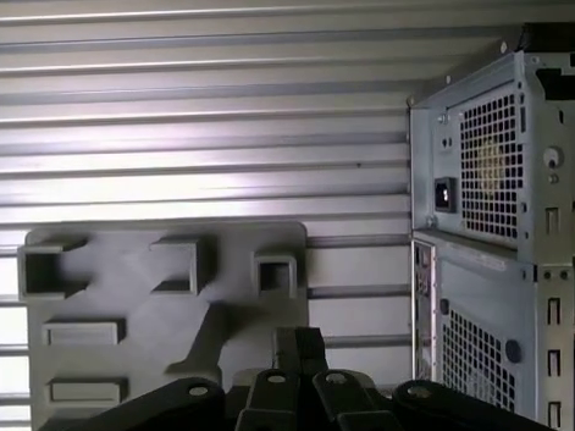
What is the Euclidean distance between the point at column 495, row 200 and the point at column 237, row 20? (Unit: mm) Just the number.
228
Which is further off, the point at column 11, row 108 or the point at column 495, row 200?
point at column 11, row 108
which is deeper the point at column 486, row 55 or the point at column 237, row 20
point at column 237, row 20
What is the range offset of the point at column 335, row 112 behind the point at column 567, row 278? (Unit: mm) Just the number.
161
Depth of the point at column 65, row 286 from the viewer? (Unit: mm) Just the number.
355
